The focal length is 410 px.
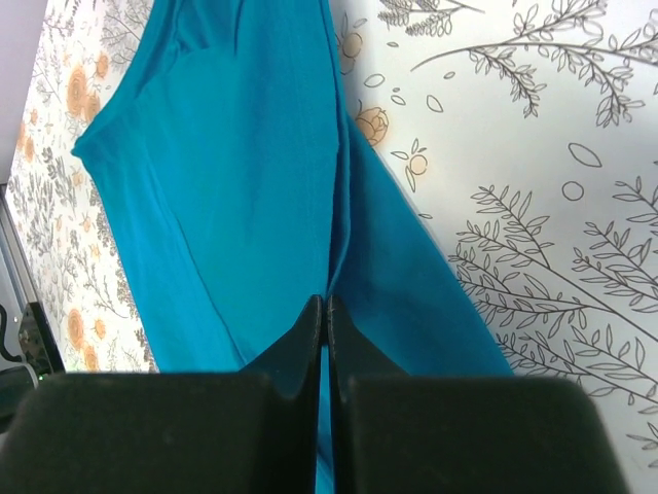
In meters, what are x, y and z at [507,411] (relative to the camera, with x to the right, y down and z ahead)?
(0.014, 0.013, 0.032)

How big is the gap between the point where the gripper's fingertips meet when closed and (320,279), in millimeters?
31

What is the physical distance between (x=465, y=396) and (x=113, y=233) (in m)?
0.319

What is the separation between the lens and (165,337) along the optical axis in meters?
0.254

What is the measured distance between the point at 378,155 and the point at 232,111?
3.39 inches

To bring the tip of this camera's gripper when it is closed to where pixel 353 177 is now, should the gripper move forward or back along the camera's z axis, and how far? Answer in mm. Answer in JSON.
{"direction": "forward", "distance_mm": 22}

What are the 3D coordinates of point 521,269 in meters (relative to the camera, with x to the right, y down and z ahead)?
(0.066, 0.006, 0.137)

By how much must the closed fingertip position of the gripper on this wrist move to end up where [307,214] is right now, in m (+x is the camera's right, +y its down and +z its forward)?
(-0.008, -0.036, 0.035)

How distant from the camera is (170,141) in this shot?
0.813ft

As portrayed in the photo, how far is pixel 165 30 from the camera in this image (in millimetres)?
258

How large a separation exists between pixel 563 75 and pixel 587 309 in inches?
2.92

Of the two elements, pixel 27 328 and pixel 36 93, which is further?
pixel 27 328

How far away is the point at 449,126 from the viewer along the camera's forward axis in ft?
0.494

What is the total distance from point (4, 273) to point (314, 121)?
561 mm

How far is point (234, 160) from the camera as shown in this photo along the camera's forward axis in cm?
20.8

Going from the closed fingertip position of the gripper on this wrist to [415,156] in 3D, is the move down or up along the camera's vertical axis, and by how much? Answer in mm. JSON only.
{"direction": "up", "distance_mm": 57}

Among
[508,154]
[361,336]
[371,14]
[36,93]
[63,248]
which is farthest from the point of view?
[36,93]

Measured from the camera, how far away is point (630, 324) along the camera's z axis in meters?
0.119

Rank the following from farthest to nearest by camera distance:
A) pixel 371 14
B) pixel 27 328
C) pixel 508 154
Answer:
pixel 27 328 > pixel 371 14 > pixel 508 154

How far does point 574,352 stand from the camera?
128 mm

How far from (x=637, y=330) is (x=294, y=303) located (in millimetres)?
130

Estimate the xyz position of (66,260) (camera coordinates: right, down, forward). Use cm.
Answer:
(-25.9, 0.9, 39.4)

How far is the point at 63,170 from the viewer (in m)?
0.391

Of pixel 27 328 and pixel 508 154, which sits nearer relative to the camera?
pixel 508 154

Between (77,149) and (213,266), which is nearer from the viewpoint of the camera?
(213,266)

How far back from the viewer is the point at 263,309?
202 millimetres
